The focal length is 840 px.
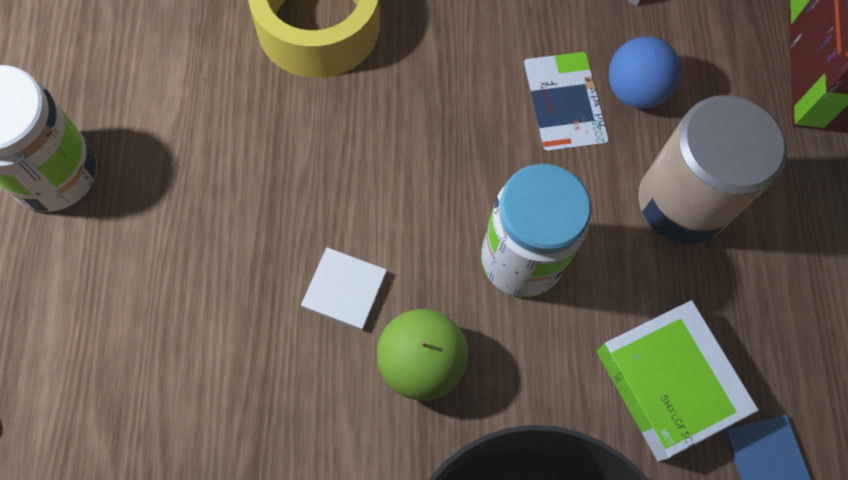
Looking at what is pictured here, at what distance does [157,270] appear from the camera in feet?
2.09

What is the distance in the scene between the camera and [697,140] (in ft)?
1.86

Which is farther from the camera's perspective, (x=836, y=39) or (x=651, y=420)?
(x=836, y=39)

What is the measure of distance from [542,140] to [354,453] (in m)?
0.29

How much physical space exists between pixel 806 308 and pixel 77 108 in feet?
1.96

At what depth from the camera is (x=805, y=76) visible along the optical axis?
683 mm

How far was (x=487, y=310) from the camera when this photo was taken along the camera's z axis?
636 millimetres

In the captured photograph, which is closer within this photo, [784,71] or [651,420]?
[651,420]

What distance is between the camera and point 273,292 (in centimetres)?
63.5

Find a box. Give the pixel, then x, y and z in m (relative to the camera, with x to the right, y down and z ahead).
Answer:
[676, 381], at (0.178, 0.100, 0.592)

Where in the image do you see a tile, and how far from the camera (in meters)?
(344, 289), 0.628 meters

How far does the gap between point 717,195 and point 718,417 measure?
0.508ft

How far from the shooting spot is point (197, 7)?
717mm

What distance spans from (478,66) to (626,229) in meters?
0.18

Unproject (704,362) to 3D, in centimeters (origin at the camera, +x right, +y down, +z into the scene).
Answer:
(20.0, 8.7, 59.8)

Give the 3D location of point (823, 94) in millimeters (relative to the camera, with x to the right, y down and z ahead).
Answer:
(307, -112, 646)

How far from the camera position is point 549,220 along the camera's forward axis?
541 millimetres

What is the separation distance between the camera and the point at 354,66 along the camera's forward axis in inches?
27.60

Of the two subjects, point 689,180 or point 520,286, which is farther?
point 520,286
